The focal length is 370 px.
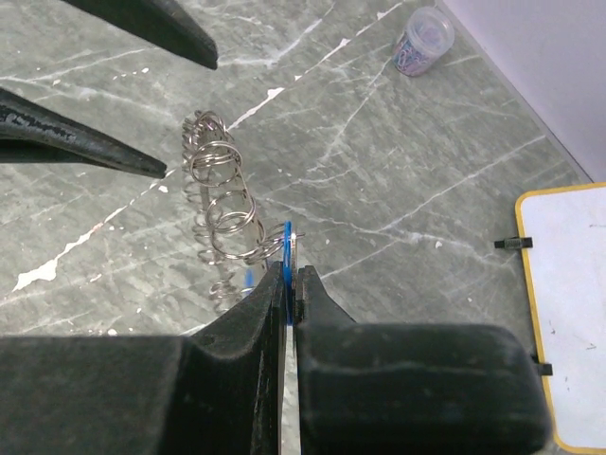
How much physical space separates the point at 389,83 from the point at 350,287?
26.1 cm

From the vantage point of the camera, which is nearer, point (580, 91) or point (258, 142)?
point (258, 142)

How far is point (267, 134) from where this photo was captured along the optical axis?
16.20 inches

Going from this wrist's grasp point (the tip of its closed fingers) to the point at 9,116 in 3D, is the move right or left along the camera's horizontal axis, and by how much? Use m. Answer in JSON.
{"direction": "left", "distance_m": 0.091}

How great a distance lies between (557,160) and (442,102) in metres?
0.197

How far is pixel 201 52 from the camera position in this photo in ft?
0.416

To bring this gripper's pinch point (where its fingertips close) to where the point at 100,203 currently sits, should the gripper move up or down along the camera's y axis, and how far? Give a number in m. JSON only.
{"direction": "up", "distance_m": 0.037}

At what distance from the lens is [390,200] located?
441mm

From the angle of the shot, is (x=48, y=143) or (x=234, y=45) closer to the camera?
(x=48, y=143)

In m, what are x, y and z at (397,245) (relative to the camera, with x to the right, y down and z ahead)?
(0.101, 0.023, 0.433)

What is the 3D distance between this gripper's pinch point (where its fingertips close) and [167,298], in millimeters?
249

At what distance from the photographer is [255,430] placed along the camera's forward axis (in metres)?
0.061

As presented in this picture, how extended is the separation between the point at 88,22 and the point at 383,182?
35.8 centimetres

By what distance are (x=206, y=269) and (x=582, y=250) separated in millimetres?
427

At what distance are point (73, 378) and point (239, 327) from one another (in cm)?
5.2

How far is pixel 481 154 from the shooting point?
492 mm

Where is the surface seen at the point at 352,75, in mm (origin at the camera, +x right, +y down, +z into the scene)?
(52, -184, 457)

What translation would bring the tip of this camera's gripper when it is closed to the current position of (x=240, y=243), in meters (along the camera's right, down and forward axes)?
(-0.068, 0.002, 0.235)

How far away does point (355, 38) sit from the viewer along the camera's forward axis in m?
0.468

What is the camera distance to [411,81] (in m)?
0.481

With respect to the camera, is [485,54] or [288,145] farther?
[485,54]

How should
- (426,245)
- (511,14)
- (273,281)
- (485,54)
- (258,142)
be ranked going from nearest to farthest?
(273,281), (258,142), (426,245), (511,14), (485,54)

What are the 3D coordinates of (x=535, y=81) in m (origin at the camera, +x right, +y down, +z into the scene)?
(0.324, -0.205, 0.529)

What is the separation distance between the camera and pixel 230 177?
39.0 cm

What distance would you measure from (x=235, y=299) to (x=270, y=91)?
233 millimetres

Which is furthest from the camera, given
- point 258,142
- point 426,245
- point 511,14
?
point 511,14

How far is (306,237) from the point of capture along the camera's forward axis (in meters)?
0.403
